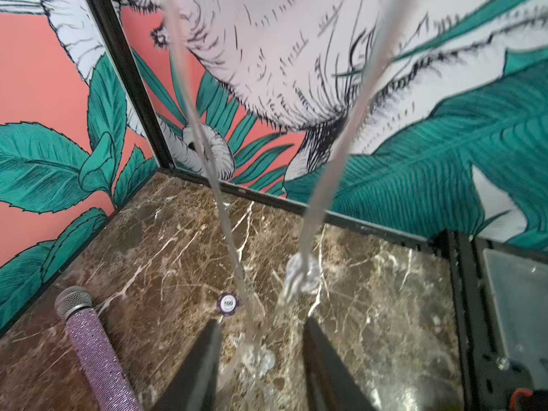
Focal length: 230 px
> How much approach distance remains between the fingertips and the poker chip in mm?
approx. 226 mm
> How much approach distance remains between the fingertips and the purple microphone in mm?
approx. 147 mm
> To grab the purple microphone, do I steer left or right?
left
> Do we move right or left to line up with the poker chip?
left
> Which way in the onboard image, up or down, gets the tool pointing at the purple microphone?
down
